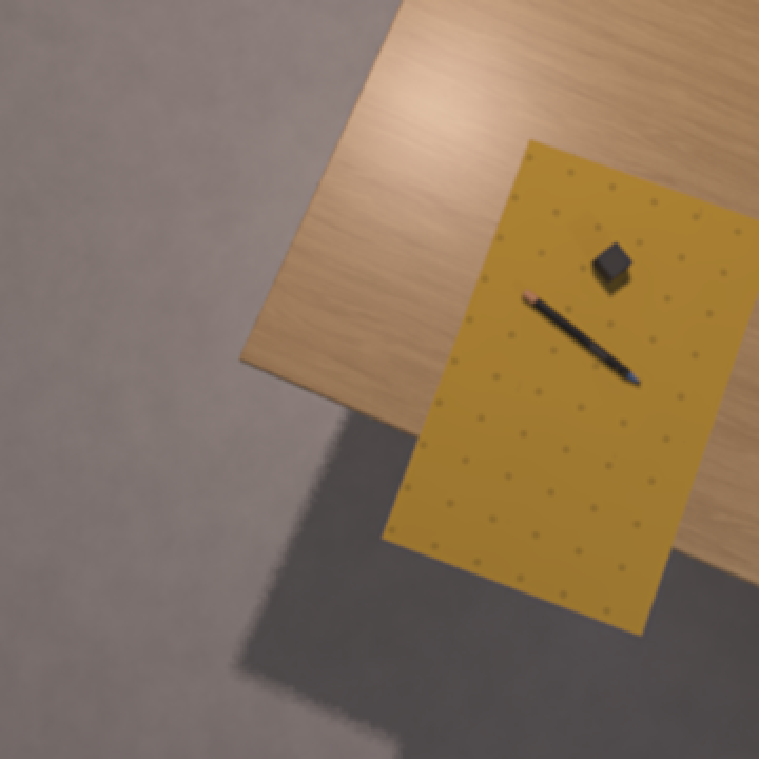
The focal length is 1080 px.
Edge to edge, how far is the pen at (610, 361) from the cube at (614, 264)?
6 cm.

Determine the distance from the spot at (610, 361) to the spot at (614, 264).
10 cm.

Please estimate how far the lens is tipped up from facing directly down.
7 deg.

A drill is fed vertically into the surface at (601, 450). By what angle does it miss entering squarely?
0 deg.

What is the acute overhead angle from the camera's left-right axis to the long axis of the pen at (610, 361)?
39 deg.

